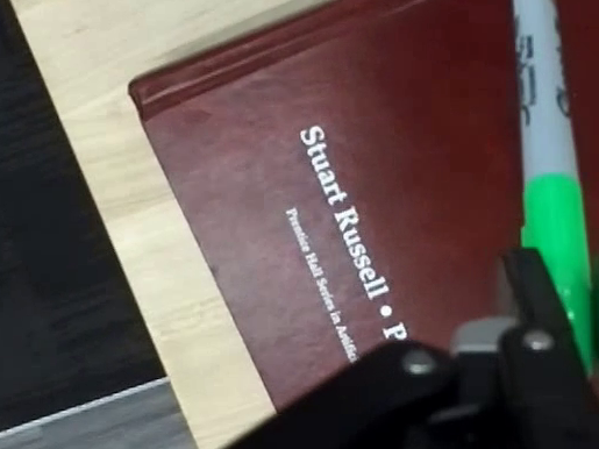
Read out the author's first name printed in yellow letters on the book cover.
The letters are white, not yellow, and the first name reads Stuart.
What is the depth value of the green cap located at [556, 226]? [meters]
about 0.169m
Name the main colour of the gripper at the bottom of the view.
The gripper is mostly black.
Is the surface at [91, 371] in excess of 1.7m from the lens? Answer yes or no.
no
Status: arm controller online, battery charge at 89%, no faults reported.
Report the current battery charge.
89%
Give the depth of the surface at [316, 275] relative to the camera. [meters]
about 0.301m
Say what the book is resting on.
A light wooden surface
